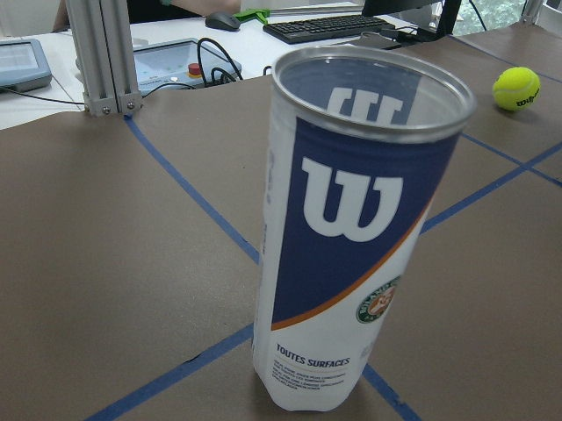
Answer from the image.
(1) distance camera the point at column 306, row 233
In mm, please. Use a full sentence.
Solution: Along the camera's viewing axis, the point at column 306, row 233 is 164 millimetres out.
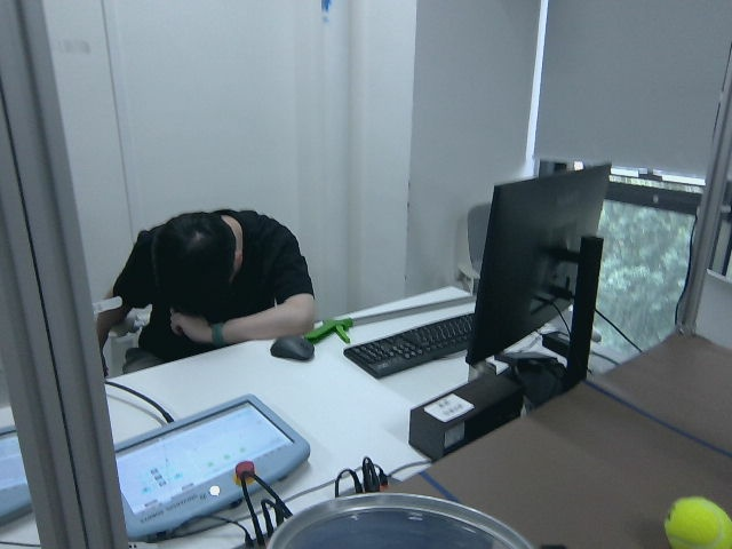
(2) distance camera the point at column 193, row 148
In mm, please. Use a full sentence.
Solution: Along the camera's viewing axis, the point at column 193, row 148 is 2236 millimetres out.
